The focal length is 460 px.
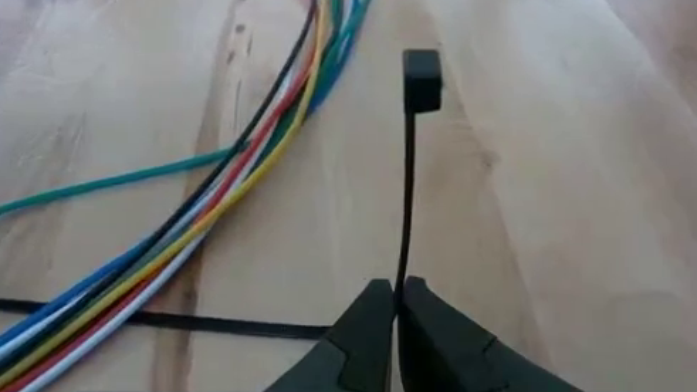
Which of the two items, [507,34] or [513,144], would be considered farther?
[507,34]

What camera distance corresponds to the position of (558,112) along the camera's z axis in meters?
0.174

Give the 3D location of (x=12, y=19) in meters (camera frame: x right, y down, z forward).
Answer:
(-0.153, -0.080, 0.211)

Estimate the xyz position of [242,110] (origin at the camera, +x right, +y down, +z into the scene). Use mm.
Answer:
(-40, -32, 174)

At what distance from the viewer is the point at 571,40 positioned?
8.03 inches

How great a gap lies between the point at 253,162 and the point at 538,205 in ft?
0.310

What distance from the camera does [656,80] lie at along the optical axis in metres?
0.187

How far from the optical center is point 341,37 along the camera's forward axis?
0.671 ft

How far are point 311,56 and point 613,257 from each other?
135mm

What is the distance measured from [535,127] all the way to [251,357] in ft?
0.415

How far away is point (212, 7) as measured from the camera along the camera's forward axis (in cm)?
22.0

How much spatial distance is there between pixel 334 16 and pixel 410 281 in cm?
15.1

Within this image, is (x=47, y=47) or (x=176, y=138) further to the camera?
(x=47, y=47)

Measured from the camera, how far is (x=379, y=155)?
0.161 m

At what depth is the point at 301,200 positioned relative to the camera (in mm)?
149

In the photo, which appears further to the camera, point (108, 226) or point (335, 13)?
point (335, 13)

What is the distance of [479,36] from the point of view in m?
0.206

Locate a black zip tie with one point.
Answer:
(408, 175)
